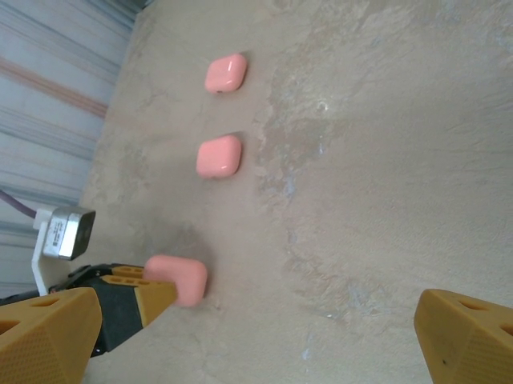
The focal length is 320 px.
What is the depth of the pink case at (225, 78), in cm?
39.5
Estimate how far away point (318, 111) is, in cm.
28.2
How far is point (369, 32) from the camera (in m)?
0.267
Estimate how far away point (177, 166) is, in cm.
42.0
